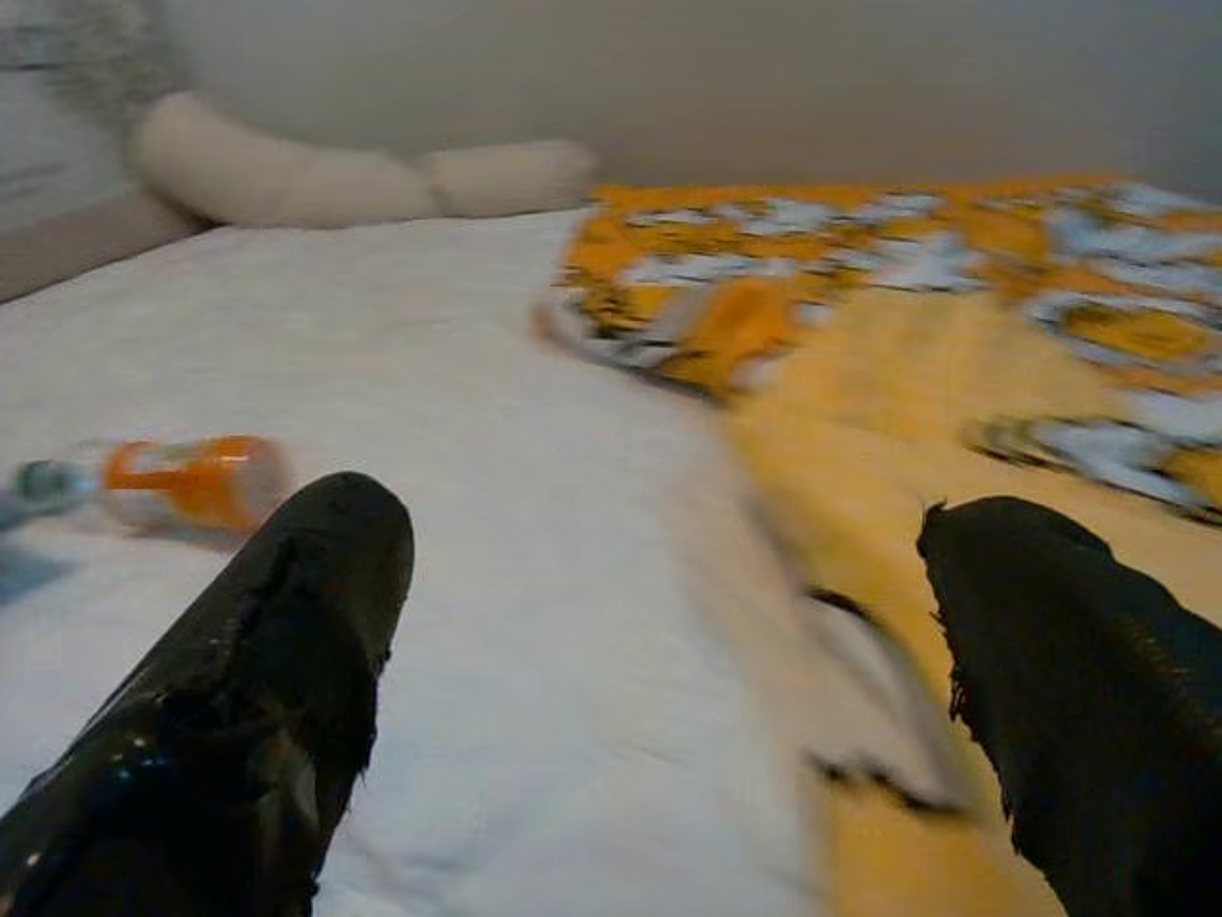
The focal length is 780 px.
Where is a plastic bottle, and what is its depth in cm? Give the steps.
Position in the image: (226, 482)
Endpoints: (149, 442), (149, 528)
Size in pixels = 528 - 442 = 86 px
True size ≈ 5.0 cm
Depth = focal length × true size / size in pixels = 780 × 5.0 / 86 = 45.3 cm
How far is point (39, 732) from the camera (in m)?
0.330
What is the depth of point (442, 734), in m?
0.311
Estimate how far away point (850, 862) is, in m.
0.241
